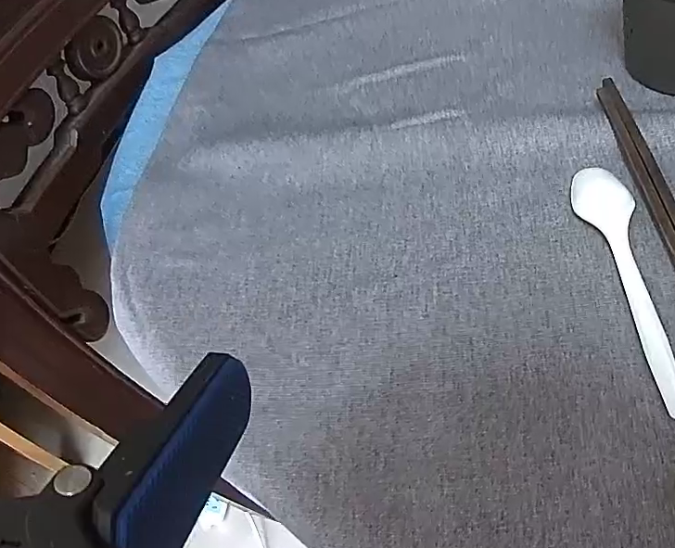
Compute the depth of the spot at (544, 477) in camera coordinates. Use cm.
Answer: 20.0cm
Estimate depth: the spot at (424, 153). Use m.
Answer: 0.319m
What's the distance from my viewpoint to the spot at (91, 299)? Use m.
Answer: 0.492m
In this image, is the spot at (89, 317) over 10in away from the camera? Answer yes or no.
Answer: yes
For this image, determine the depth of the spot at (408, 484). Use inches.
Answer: 8.6in
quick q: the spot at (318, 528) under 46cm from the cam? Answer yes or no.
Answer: yes
